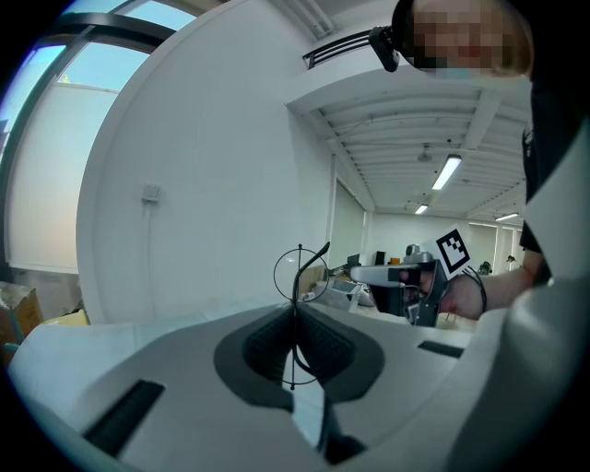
**Question:** What's the front-to-back distance from the spot at (234, 228) to the spot at (264, 288), relative to the camera?
A. 246 millimetres B. 138 millimetres C. 77 millimetres D. 44 millimetres
**Answer:** A

**Question:** Nearer to camera: the spot at (398, 293), or the spot at (170, 286)?
A. the spot at (170, 286) B. the spot at (398, 293)
**Answer:** B

**Question:** I'd like to know which is nearer the camera: the spot at (336, 166) or the spot at (194, 133).
A. the spot at (194, 133) B. the spot at (336, 166)
**Answer:** A

**Question:** Estimate depth: the spot at (267, 209).
A. 1071 millimetres B. 694 millimetres
**Answer:** A

